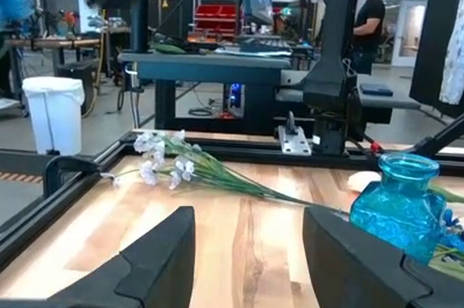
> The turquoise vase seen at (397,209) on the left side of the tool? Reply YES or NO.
NO
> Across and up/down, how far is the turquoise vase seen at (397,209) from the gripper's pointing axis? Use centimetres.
13.5 centimetres right, 8.7 centimetres down
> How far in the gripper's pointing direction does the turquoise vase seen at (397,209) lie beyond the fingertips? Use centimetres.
17.3 centimetres
